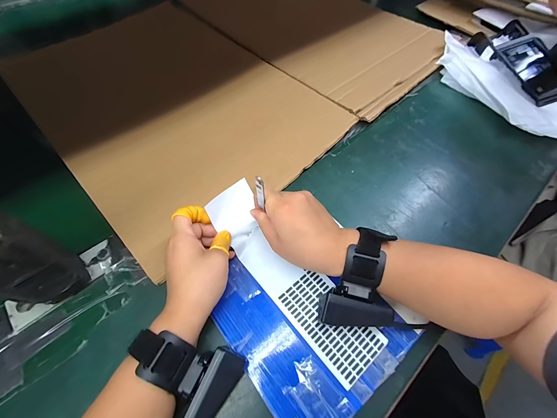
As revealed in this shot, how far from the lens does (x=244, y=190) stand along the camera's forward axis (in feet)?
1.06

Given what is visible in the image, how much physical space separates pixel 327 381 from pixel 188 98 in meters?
0.49

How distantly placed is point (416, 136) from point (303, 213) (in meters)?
0.31

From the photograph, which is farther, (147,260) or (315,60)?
(315,60)

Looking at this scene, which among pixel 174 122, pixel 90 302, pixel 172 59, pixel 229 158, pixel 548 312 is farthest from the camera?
pixel 172 59

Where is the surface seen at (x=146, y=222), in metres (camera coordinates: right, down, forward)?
(-0.171, 0.017, 0.338)

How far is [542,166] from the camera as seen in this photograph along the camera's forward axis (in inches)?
16.71

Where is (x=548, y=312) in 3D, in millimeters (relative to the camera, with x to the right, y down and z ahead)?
(245, 94, 237)

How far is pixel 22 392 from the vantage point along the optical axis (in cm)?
24.8

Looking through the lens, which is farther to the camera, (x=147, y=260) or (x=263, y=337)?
(x=147, y=260)

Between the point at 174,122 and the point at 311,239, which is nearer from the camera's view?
the point at 311,239

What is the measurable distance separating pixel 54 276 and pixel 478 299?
0.40 meters

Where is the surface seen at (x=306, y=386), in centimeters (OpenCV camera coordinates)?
(2.7, 17.0, 25.0)

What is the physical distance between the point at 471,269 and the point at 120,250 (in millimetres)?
383

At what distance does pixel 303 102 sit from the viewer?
45.0cm

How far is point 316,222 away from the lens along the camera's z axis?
9.91 inches

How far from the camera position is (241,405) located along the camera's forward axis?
24.8 cm

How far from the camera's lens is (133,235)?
0.32m

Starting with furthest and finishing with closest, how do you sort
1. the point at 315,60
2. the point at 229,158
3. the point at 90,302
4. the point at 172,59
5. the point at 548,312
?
the point at 315,60 > the point at 172,59 > the point at 229,158 > the point at 90,302 > the point at 548,312

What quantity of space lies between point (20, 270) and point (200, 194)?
0.20 meters

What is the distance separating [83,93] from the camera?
661mm

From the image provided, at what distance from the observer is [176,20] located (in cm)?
63.0

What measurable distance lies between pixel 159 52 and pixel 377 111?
52.4 cm
